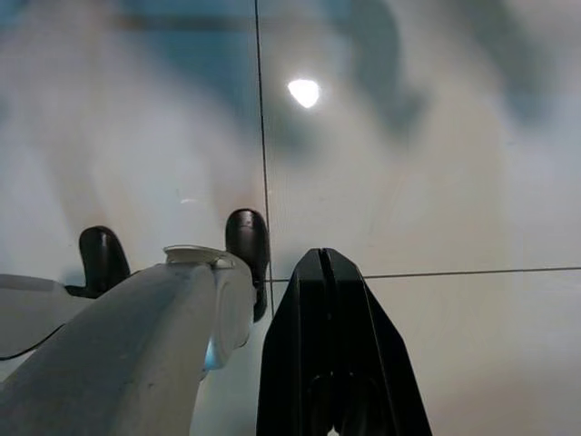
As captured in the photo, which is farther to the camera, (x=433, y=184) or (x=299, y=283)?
(x=433, y=184)

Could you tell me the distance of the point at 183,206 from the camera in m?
0.630

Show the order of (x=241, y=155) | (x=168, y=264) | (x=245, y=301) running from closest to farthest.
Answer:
(x=168, y=264), (x=245, y=301), (x=241, y=155)

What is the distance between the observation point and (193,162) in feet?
2.037

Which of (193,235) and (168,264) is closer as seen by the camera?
(168,264)

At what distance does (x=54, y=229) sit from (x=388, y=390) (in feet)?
2.348

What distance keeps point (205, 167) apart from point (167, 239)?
0.460ft

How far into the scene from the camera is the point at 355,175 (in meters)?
0.629

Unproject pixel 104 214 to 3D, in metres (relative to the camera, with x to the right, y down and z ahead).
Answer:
(-0.318, 0.003, 0.633)

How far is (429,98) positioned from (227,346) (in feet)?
1.699

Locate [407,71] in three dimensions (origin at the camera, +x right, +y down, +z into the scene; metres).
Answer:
(0.193, -0.234, 0.609)

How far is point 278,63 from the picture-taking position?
1.970ft

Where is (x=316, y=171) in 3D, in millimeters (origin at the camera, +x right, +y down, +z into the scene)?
(44, -70, 626)

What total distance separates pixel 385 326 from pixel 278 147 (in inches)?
22.02

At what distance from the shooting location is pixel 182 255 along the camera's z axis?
0.294m

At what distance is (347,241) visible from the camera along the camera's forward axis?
0.643m

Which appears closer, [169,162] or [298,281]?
[298,281]

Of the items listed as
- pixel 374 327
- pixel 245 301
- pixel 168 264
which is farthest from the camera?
pixel 245 301

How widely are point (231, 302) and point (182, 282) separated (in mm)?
130

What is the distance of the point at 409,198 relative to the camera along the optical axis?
637 mm

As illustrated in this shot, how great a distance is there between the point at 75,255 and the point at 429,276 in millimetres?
626

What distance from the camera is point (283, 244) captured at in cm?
63.9

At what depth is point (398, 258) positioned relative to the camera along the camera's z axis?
2.138 feet
